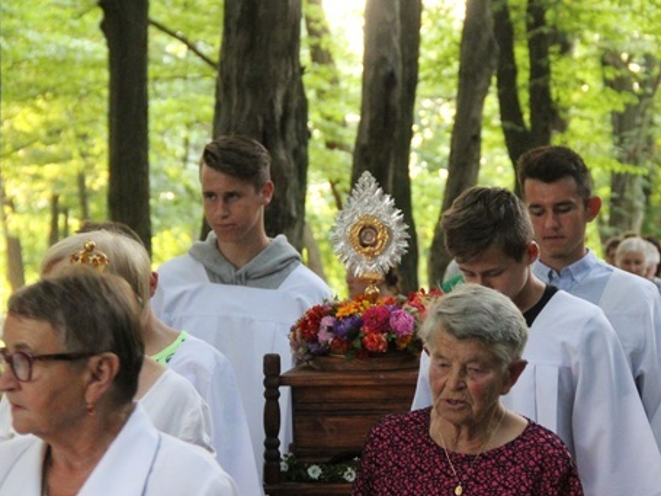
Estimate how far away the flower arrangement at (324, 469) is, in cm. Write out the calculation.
Opposite edges: (280, 466), (357, 470)
Real size ~ 29.6 cm
Size in the image = sqrt((357 - 280)**2 + (470 - 466)**2) = 77 px
Focal length ~ 1760 px
Depth = focal length * real size / size in the image = 1760 * 29.6 / 77 = 676.6 cm
